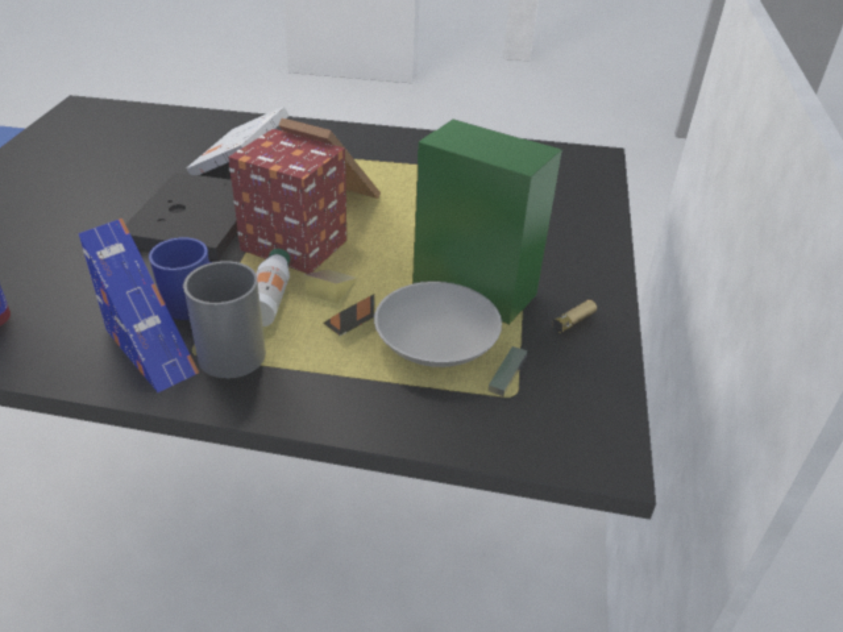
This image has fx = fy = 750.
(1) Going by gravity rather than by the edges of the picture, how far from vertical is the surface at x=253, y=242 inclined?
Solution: 0°.
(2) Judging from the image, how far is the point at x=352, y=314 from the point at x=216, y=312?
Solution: 18.7 centimeters.
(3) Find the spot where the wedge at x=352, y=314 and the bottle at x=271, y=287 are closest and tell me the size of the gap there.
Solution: 6.0 centimeters.
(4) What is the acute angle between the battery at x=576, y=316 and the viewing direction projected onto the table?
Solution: 47°.
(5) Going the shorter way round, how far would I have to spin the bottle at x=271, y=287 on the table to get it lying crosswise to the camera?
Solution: 86°.
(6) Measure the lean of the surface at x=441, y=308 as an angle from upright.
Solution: 55°.
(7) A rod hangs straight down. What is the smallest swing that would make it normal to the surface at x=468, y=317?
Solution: 36°.
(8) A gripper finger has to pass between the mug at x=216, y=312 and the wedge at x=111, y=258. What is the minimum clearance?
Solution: 0.6 centimeters.
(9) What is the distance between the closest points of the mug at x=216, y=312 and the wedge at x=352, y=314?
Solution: 8.3 centimeters.
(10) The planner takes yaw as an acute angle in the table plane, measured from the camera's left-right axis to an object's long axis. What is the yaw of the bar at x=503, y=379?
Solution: 64°.
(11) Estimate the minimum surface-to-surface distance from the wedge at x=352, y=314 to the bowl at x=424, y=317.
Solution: 1.4 centimeters.
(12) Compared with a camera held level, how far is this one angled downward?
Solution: 39°.
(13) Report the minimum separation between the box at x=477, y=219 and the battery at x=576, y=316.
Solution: 4.6 centimeters.
